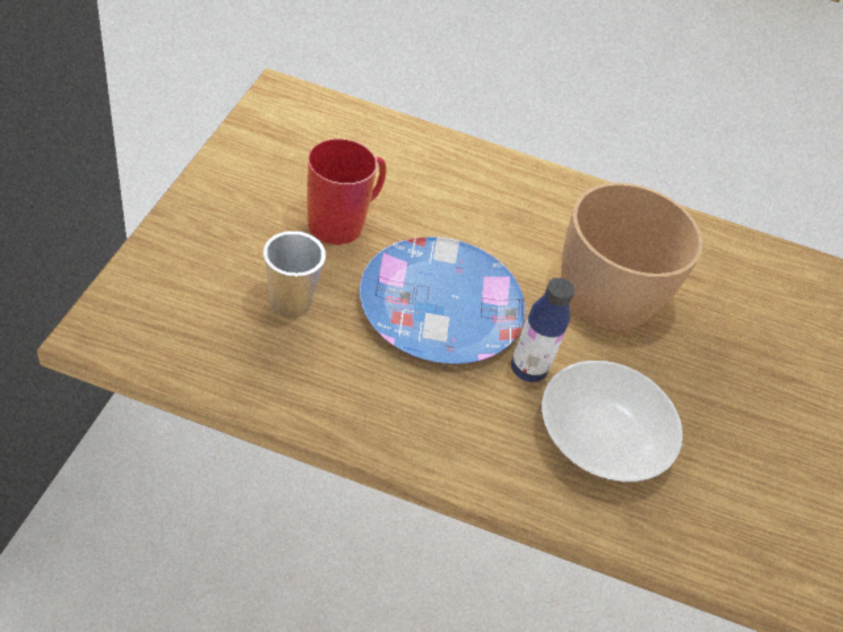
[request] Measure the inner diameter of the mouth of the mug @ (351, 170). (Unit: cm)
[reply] 8.2
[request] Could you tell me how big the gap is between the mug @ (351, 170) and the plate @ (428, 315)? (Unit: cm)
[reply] 4.3
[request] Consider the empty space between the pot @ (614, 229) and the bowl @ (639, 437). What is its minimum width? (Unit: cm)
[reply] 7.2
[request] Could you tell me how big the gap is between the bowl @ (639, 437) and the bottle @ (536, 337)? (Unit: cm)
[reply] 1.6
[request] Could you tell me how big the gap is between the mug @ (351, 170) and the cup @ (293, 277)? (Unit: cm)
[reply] 7.2
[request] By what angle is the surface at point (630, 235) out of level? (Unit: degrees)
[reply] 80
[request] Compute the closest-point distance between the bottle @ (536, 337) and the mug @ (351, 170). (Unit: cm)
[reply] 25.4
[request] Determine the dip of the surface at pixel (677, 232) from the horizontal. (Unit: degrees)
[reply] 86
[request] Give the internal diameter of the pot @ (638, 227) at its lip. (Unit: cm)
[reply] 15.1
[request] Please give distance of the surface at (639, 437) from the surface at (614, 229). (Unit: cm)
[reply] 29.6
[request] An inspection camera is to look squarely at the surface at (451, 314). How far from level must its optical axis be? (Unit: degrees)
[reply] 90
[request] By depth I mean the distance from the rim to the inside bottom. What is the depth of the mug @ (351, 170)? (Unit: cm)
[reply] 10.6
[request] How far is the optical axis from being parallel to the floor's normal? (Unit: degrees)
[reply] 41
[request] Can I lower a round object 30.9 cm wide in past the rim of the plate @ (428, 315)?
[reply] no
